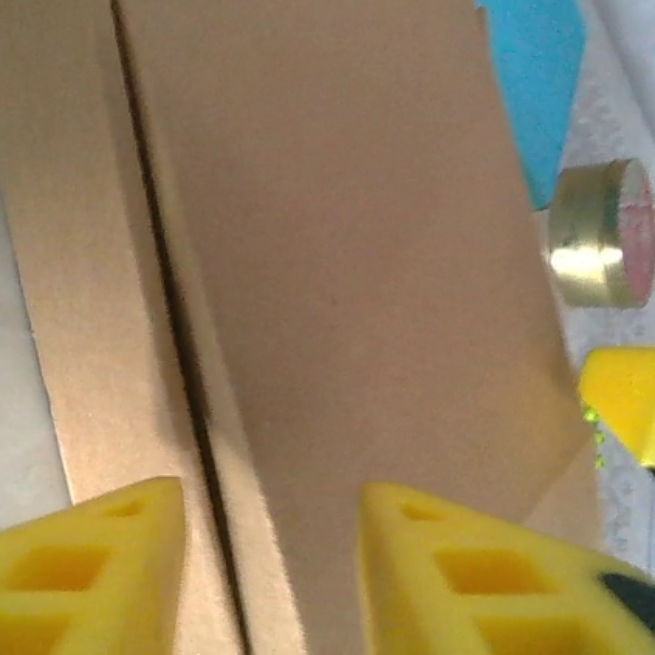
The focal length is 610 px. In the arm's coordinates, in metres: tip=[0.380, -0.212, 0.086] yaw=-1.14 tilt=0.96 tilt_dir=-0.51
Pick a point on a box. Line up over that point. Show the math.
Box: at (299, 98)
Where the gripper would land: (126, 470)
Gap right in the image ≈ 0.024 m
Gap up in the image ≈ 0.075 m
Image right, in the arm's axes = (cos(yaw), sin(yaw)) = (cos(-1.14), sin(-1.14)) = (0.418, -0.909)
Image up, in the arm's axes = (-sin(yaw), cos(yaw)) = (0.909, 0.418)
Move = gap right × image right + gap up × image up = 0.024 × (0.418, -0.909) + 0.075 × (0.909, 0.418) = (0.078, 0.010) m
Goal = tip + move = (0.380, -0.212) + (0.078, 0.010) = (0.458, -0.202) m
Distance to move = √(0.078² + 0.010²) = 0.079 m
Already lined up (within 0.02 m)? 0.079 ≥ 0.02, so no
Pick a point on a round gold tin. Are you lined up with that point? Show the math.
Round gold tin: at (603, 212)
Where the gripper would land: (126, 470)
Gap right in the image ≈ 0.334 m
Gap up in the image ≈ 0.094 m
Image right, in the arm's axes = (cos(yaw), sin(yaw)) = (cos(-1.14), sin(-1.14)) = (0.418, -0.909)
Image up, in the arm's axes = (-sin(yaw), cos(yaw)) = (0.909, 0.418)
Move = gap right × image right + gap up × image up = 0.334 × (0.418, -0.909) + 0.094 × (0.909, 0.418) = (0.225, -0.264) m
Goal = tip + move = (0.380, -0.212) + (0.225, -0.264) = (0.605, -0.476) m
Distance to move = √(0.225² + (-0.264)²) = 0.347 m
Lined up (within 0.02 m)? 0.347 ≥ 0.02, so no
